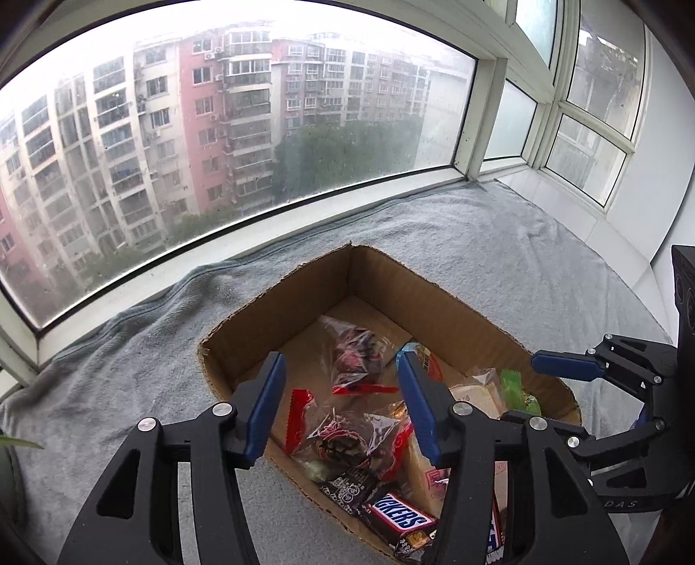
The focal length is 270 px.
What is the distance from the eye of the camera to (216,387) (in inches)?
5.39

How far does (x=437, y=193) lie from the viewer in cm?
47.6

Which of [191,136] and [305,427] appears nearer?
[305,427]

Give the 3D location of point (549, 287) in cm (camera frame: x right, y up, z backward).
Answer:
(31.5, 0.4, -32.0)

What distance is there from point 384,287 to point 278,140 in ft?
0.694

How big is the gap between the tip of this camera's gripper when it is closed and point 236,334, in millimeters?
90

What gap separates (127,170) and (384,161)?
1.239ft

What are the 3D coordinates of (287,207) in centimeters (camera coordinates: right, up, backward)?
(-7.4, 11.1, -34.5)

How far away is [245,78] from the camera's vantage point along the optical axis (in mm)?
198

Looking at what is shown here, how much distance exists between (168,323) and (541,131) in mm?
1342

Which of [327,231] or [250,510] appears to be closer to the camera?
[250,510]

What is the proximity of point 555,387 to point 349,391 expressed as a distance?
16.9 centimetres

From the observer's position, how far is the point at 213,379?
5.72 inches

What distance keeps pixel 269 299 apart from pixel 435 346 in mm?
150

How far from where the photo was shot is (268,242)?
0.313m

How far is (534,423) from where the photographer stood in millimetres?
62

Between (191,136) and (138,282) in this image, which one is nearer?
(191,136)

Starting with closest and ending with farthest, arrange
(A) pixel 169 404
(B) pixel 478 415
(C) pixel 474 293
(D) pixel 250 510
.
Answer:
(B) pixel 478 415 → (D) pixel 250 510 → (A) pixel 169 404 → (C) pixel 474 293

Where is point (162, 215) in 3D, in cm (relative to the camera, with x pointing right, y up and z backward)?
(-19.7, 8.1, -23.6)

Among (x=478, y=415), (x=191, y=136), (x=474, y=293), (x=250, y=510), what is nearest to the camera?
(x=478, y=415)

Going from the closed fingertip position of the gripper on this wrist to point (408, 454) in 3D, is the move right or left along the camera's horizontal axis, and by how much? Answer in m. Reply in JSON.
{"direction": "right", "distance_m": 0.042}

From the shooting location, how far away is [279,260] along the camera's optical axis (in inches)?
11.96

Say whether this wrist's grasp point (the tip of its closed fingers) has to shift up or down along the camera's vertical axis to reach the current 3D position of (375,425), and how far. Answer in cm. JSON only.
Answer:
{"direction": "down", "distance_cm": 5.2}

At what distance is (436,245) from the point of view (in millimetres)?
353

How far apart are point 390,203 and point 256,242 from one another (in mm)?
225

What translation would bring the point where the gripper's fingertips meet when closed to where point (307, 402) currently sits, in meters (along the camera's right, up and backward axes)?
(-0.022, -0.035, -0.026)

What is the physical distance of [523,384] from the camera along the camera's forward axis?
177mm
